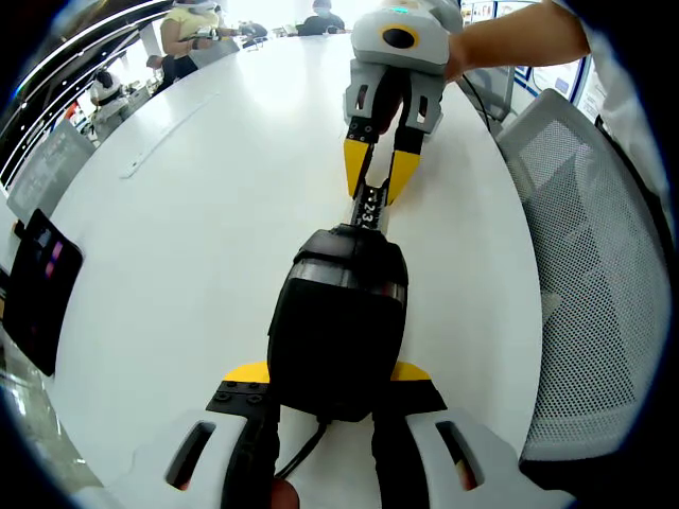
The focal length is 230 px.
**Question:** Is the distance from the camera to the point at (502, 335) greater than the distance to the point at (290, 208)? (yes/no)
**Answer:** no

**Question:** Let me know the depth of the point at (510, 352). [mm]
**Answer:** 129 millimeters

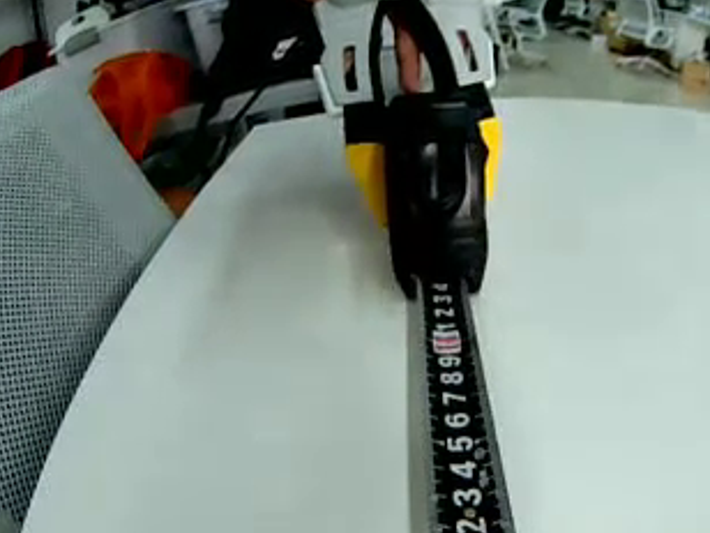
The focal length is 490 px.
**Question:** Is the distance from the camera to the point at (303, 520) greater than the distance to the point at (455, 527)? (yes/no)
**Answer:** yes

**Question:** Let me know the depth of the point at (273, 508). [mm]
**Answer:** 154 millimeters

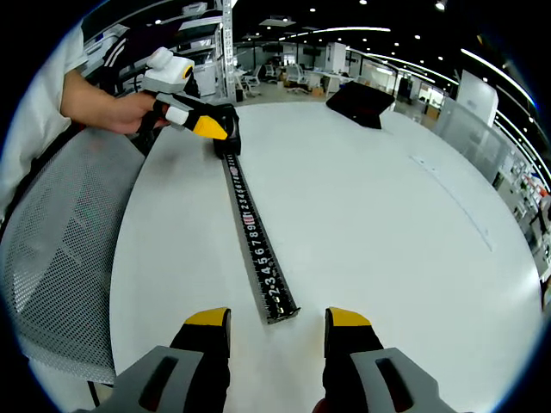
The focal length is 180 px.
**Question:** Is the distance from the camera to the point at (222, 134) greater than the distance to the point at (363, 75)? (yes/no)
**Answer:** no

**Question:** Let me know the depth of the point at (244, 181). [mm]
**Answer:** 239 millimeters

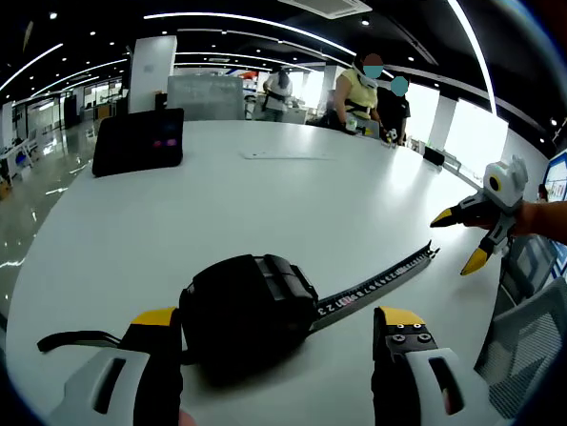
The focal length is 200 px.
**Question:** Is the distance from the camera to the tape measure @ (248, 305) greater than the distance to the point at (131, 230)? (yes/no)
**Answer:** no

**Question:** Let me know the depth of the point at (314, 79). [mm]
**Answer:** 5383 millimeters

